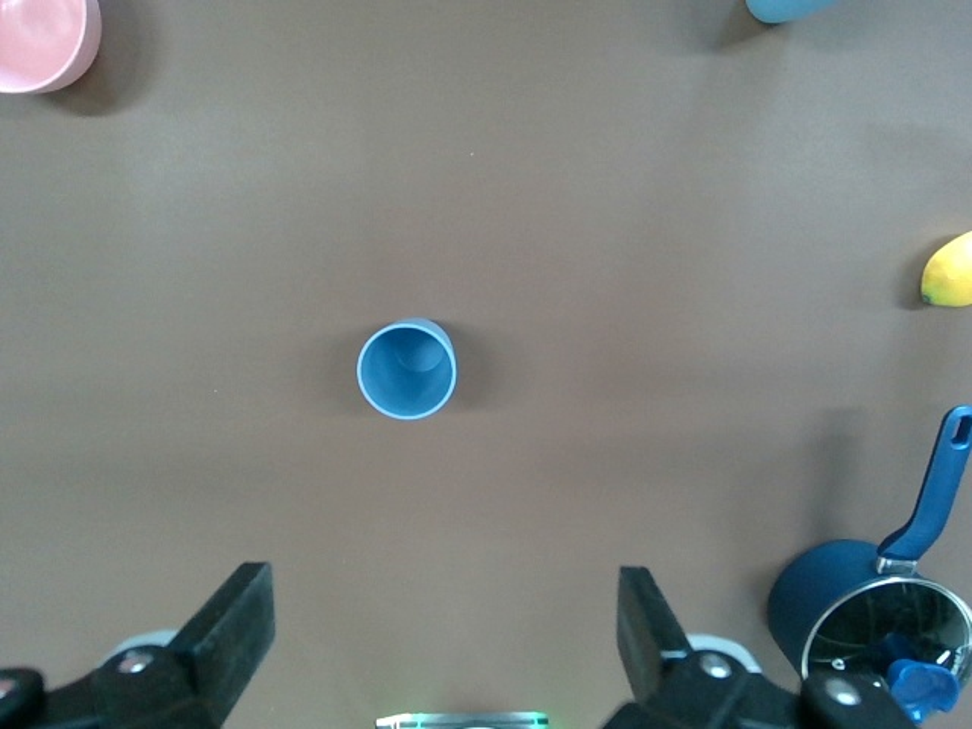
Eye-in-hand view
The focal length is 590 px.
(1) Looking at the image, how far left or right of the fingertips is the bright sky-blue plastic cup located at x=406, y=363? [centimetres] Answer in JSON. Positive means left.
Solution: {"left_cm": 7}
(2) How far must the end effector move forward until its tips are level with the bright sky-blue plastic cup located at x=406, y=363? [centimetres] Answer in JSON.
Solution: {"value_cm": 41}
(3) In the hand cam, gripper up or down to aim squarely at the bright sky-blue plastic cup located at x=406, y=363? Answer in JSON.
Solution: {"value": "up"}
